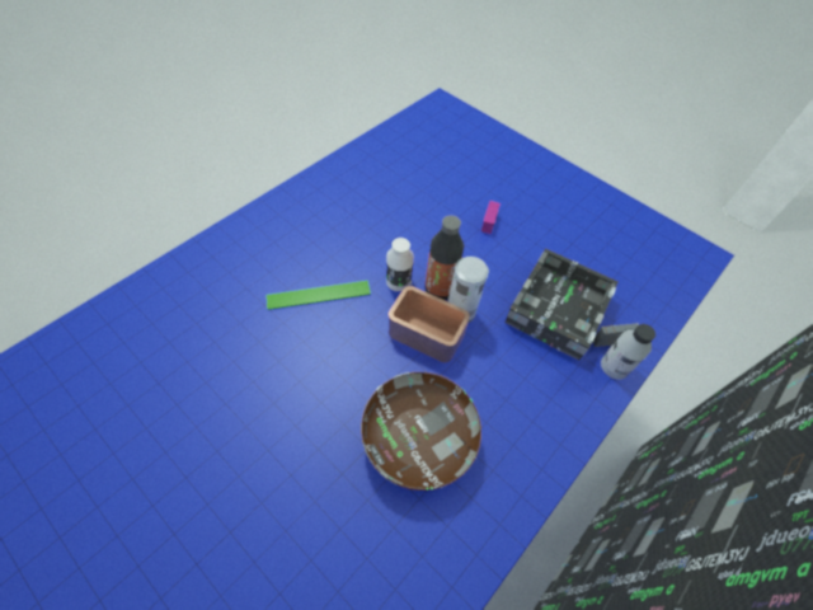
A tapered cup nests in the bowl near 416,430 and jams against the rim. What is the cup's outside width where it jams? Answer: around 17 centimetres
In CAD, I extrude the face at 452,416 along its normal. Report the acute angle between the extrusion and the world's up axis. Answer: around 29°
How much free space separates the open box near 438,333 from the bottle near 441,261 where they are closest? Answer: around 3 centimetres
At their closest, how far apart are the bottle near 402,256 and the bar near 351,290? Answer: around 3 centimetres
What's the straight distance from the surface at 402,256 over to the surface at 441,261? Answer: around 7 centimetres
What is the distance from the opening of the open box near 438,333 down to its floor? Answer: around 5 centimetres
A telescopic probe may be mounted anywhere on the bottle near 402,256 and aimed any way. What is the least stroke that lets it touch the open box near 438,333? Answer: around 4 centimetres
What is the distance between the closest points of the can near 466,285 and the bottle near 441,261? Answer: around 1 centimetre
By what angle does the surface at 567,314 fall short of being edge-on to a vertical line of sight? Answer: around 90°
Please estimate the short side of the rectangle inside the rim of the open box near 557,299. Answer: around 13 centimetres
